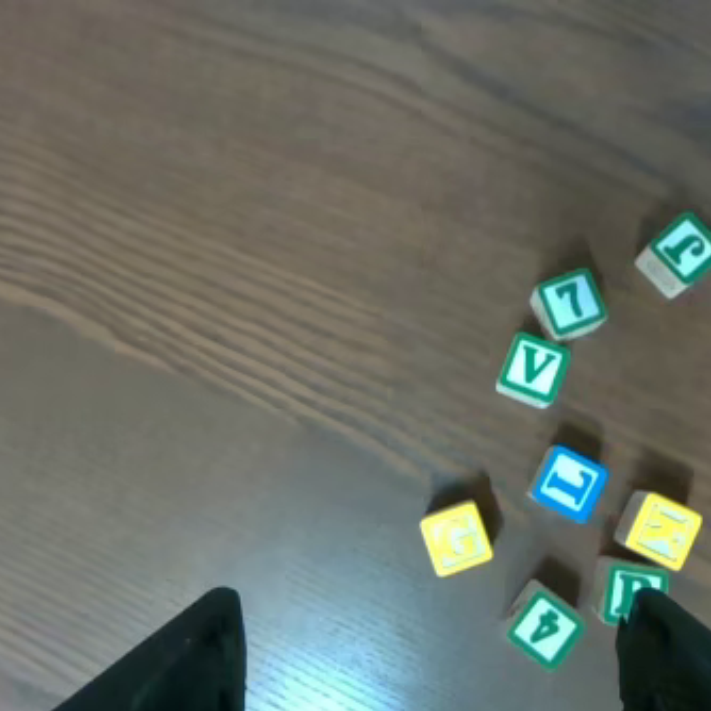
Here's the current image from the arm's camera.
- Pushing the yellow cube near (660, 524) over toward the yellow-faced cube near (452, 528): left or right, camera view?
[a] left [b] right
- a
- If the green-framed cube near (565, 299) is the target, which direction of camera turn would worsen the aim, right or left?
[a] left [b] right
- a
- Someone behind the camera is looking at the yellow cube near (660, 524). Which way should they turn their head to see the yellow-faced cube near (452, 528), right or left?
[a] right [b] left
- b
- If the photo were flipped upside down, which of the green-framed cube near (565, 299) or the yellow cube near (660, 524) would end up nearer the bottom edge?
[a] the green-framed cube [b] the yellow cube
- a
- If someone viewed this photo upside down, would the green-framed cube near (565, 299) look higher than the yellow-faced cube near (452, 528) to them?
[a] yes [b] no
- b
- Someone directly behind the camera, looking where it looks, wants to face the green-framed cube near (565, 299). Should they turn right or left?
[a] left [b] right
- b
